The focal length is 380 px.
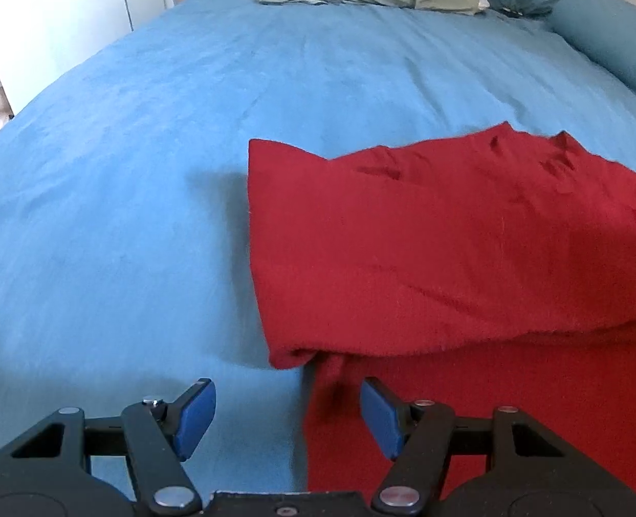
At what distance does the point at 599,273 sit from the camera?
0.600 feet

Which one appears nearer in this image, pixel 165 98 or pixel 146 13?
pixel 165 98

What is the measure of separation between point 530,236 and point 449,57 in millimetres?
386

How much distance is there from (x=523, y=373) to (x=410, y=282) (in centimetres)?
7.2

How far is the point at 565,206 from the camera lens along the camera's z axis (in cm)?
22.6

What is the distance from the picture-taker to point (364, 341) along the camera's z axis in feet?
0.500

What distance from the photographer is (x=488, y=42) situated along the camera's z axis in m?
0.560

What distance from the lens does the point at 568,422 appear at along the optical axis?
135 millimetres

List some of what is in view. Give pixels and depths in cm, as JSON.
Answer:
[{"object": "red garment", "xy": [469, 251], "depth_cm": 19.3}, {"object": "blue bed", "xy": [137, 200], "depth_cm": 22.5}]

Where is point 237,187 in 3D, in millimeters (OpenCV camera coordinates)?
(-51, -46, 236)

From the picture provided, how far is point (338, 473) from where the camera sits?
123 millimetres

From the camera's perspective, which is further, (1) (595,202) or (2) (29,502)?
(1) (595,202)

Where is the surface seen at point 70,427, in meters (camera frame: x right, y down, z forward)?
(-0.060, 0.040, 0.070)

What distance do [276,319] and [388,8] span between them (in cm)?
85.7

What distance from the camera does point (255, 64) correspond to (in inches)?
16.14

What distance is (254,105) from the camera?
0.324 metres

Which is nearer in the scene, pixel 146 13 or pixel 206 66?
pixel 206 66

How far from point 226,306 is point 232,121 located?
19.2 cm
